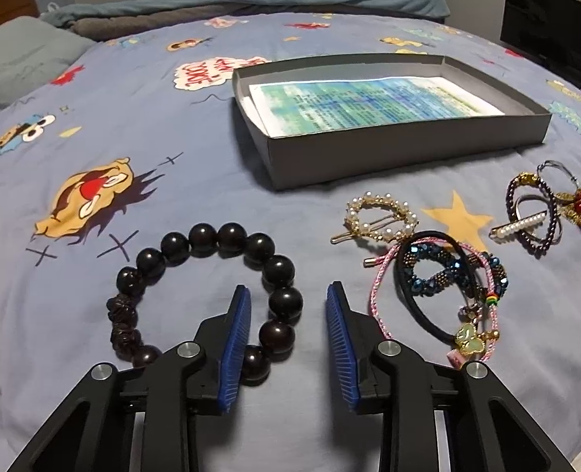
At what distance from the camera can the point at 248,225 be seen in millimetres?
155

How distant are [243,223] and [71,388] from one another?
12.1 cm

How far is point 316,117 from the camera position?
24.8 centimetres

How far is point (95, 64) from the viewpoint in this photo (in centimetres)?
49.2

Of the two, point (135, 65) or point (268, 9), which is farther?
point (268, 9)

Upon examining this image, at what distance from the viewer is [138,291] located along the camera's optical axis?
123mm

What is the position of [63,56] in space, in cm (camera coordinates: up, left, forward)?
(52.1, 67.8, 55.9)

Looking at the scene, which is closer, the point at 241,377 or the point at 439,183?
the point at 241,377

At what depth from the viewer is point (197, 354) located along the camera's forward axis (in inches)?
2.94

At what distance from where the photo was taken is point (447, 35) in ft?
2.254

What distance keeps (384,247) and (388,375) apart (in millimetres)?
86

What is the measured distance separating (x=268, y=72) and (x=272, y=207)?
0.207 m

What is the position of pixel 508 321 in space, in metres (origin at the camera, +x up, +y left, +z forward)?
(-0.046, -0.113, 0.119)

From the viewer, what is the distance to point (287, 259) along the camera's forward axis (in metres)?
0.131

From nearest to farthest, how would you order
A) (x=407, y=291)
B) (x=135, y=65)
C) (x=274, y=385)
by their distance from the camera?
(x=274, y=385) → (x=407, y=291) → (x=135, y=65)

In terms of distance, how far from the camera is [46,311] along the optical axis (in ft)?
0.360

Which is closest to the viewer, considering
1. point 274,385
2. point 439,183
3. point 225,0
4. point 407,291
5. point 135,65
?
point 274,385

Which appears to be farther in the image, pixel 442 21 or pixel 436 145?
pixel 442 21

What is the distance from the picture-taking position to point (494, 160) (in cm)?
19.5

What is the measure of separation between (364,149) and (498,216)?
0.341 ft

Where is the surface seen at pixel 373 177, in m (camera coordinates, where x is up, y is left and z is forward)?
(0.037, -0.053, 0.182)

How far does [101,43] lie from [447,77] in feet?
3.474

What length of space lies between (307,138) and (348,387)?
126mm
